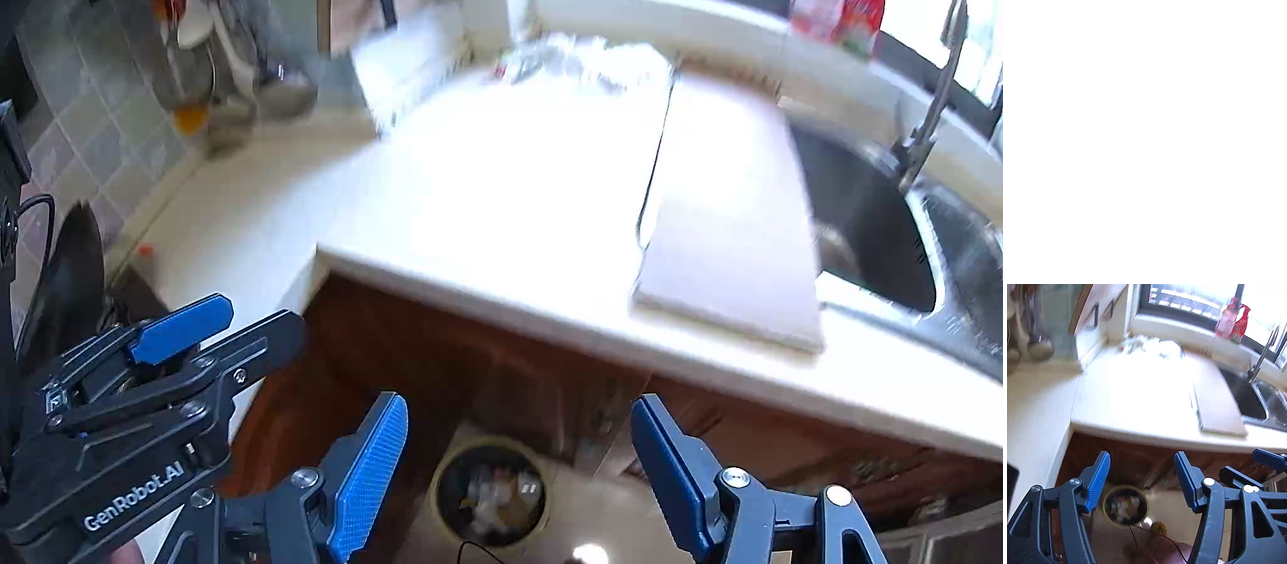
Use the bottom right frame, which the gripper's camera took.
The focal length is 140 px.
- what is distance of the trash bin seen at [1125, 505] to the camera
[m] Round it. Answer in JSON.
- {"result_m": 0.78}
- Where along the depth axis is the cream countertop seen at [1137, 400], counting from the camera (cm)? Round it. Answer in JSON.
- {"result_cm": 39}
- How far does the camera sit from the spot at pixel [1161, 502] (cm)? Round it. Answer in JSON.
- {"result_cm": 91}
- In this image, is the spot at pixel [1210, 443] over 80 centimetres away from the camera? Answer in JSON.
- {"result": false}
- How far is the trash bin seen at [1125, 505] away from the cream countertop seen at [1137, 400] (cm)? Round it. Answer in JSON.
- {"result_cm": 71}
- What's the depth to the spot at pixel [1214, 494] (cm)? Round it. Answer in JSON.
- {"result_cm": 7}
